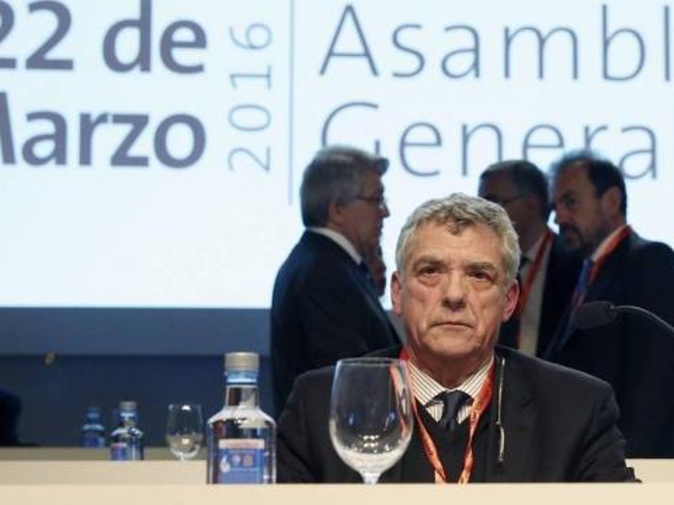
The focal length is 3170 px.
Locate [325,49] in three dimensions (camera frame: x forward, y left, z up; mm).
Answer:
(11808, 44, 756)

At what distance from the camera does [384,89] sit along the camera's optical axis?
11821 mm

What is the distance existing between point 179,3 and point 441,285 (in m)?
5.94

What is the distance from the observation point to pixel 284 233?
1165cm

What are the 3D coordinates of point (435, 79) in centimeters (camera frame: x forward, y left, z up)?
(1183, -37, 65)

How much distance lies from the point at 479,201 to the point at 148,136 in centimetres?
562

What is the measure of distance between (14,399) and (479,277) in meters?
6.15

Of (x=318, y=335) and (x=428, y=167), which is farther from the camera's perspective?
(x=428, y=167)

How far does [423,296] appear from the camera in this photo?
6028mm

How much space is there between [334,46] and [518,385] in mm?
5996

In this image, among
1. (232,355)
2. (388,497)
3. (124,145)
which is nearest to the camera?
(388,497)

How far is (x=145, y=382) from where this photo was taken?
12126 mm

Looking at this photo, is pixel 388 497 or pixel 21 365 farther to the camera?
pixel 21 365

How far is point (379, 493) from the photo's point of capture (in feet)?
11.9

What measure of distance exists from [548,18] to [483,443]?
6.28m

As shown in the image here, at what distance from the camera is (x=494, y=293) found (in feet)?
19.8

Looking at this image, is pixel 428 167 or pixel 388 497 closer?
pixel 388 497

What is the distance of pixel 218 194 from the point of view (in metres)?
11.7

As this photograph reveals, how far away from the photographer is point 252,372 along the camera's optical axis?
16.4 ft

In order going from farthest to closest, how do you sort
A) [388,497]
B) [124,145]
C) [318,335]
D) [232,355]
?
1. [124,145]
2. [318,335]
3. [232,355]
4. [388,497]

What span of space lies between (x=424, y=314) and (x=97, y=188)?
5.73m

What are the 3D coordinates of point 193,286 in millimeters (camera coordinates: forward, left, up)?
(11683, 530, -127)

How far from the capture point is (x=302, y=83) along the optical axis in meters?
11.8
